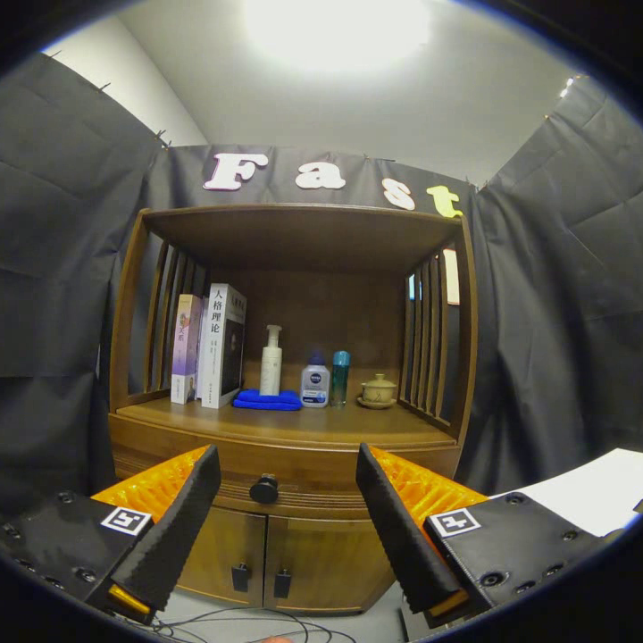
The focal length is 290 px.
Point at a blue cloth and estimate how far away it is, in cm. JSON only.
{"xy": [267, 401], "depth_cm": 56.2}
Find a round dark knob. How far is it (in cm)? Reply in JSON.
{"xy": [263, 488], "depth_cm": 31.1}
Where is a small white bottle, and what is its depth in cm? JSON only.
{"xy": [314, 384], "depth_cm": 60.9}
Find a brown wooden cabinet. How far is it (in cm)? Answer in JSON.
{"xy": [290, 430], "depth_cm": 42.9}
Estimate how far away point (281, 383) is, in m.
0.72
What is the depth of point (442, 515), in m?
0.07
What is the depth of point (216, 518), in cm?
34.2
